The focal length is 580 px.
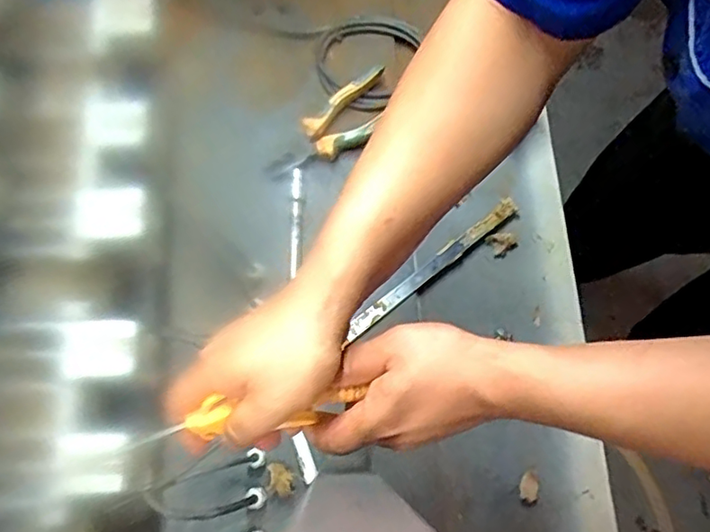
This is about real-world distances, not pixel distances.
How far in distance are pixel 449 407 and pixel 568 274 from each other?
1.274 ft

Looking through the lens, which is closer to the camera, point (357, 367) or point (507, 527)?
point (357, 367)

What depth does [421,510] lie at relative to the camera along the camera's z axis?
599 mm

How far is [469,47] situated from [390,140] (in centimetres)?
7.7

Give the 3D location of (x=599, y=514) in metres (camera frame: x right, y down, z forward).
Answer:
(0.262, 0.266, 0.617)

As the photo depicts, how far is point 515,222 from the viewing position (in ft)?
2.305

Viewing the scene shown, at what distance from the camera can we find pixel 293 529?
60.3cm

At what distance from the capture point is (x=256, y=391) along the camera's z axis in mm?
346

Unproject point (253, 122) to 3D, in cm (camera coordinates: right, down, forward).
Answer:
(-12.3, -17.3, 69.8)

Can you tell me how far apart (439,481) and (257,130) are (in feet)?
1.486

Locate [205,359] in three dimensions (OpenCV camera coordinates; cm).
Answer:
(-9.5, 6.0, 36.7)

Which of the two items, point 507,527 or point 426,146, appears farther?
point 507,527

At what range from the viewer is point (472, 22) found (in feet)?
1.227

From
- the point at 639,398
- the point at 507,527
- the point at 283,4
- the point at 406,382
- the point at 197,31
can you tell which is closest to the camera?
the point at 639,398

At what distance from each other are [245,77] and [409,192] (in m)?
0.425

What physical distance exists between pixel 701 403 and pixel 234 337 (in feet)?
0.885

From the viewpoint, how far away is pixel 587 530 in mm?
614

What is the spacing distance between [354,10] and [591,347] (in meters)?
0.673

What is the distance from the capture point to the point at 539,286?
27.14 inches

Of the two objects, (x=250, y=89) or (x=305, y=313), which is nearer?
(x=305, y=313)

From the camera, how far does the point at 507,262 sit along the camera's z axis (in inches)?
27.33

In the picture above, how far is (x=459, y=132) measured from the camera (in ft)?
1.240

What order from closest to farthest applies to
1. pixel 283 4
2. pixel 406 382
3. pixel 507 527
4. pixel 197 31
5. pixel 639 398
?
pixel 639 398
pixel 406 382
pixel 507 527
pixel 197 31
pixel 283 4
